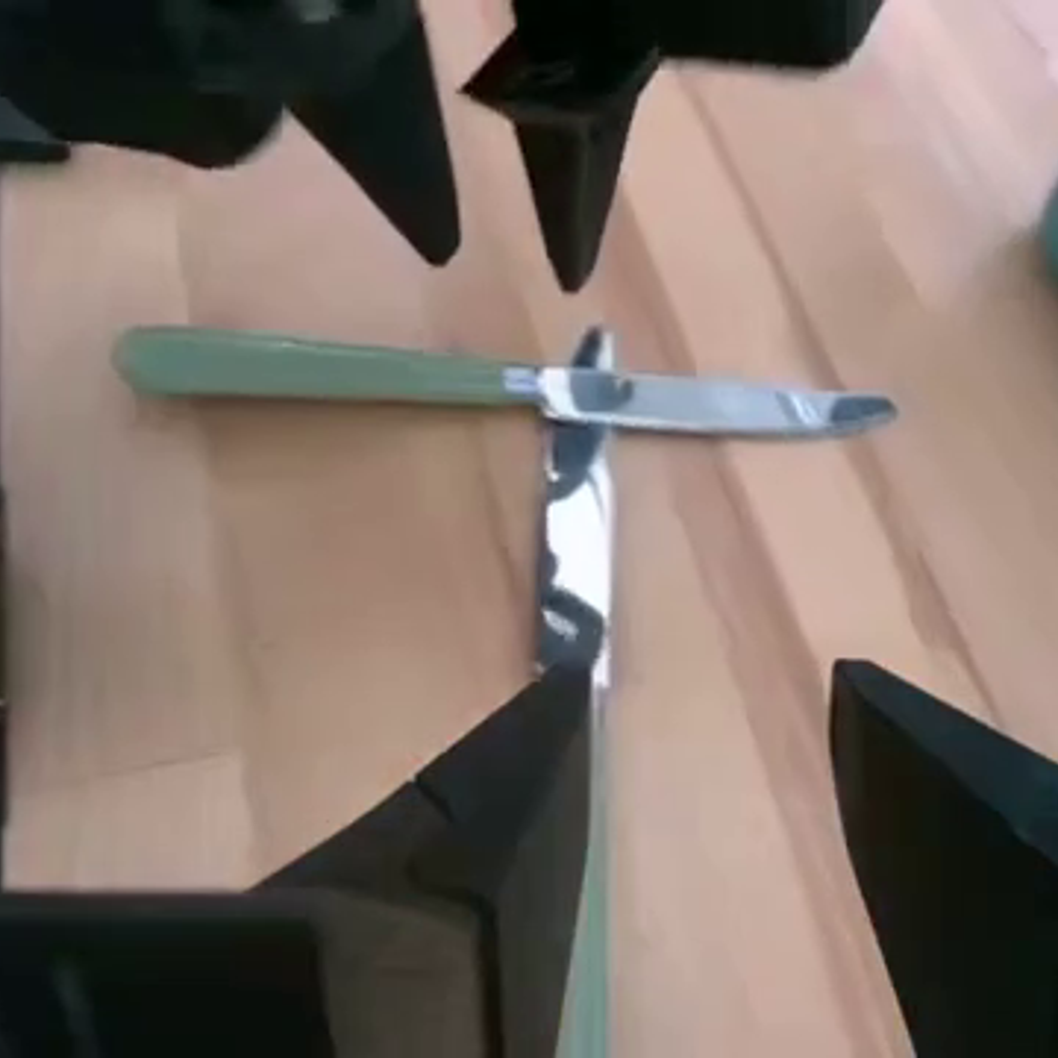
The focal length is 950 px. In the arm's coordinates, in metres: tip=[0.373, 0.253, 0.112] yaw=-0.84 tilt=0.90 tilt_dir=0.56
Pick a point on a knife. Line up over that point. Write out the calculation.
Knife: pixel (495, 383)
Where the gripper would land: (565, 863)
Offset right in the picture ≈ -0.023 m
Offset up in the picture ≈ 0.124 m
Picture right, in the arm's axes = (cos(yaw), sin(yaw)) = (cos(-0.84), sin(-0.84)) = (0.667, -0.745)
Picture up, in the arm's axes = (-sin(yaw), cos(yaw)) = (0.745, 0.667)
Move = offset right * picture right + offset up * picture up = -0.023 * (0.667, -0.745) + 0.124 * (0.745, 0.667) = (0.077, 0.100) m
Goal = tip + move = (0.373, 0.253) + (0.077, 0.100) = (0.450, 0.353) m
Length of the move = sqrt(0.077^2 + 0.100^2) = 0.126 m
Already lined up (within 0.02 m)? 0.126 >= 0.02, so no
